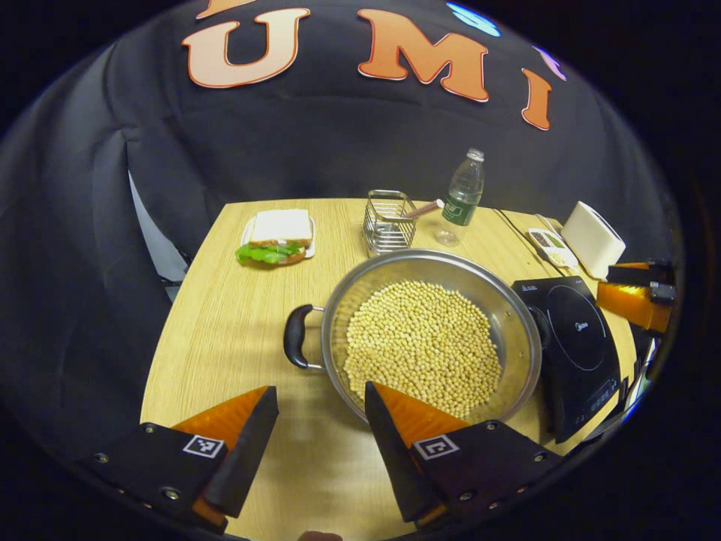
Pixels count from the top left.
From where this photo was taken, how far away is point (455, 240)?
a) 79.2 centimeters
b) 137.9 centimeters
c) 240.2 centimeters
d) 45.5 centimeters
d
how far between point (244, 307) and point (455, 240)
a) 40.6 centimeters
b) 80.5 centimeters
a
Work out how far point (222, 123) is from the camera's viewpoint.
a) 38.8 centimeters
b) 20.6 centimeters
a
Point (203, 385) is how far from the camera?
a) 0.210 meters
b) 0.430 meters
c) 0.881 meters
a
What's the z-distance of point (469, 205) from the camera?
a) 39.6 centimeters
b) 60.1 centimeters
a
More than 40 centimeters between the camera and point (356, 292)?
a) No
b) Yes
a
